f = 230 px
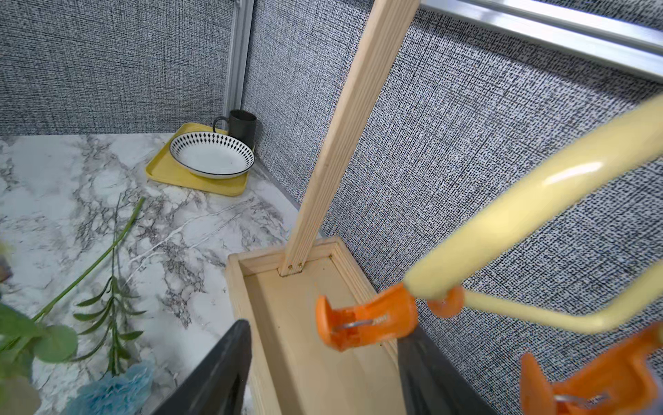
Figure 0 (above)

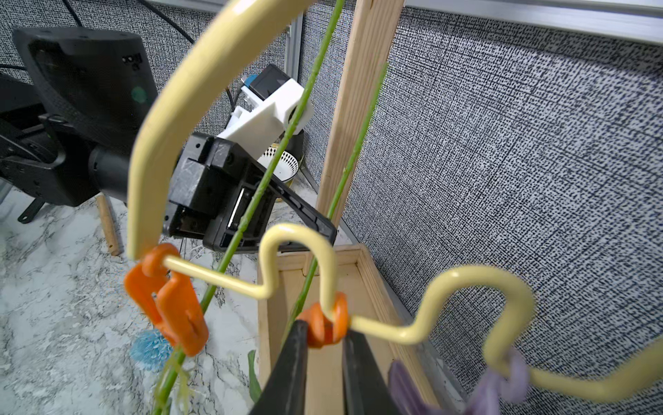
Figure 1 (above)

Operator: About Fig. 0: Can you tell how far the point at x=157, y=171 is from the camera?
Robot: 55.0 cm
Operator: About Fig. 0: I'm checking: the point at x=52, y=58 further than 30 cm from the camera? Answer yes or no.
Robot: yes
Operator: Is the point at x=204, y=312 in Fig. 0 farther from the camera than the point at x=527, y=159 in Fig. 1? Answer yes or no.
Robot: yes
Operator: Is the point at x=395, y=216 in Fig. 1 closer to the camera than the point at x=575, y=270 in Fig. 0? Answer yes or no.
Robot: no
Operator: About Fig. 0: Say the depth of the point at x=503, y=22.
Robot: 28.1 cm
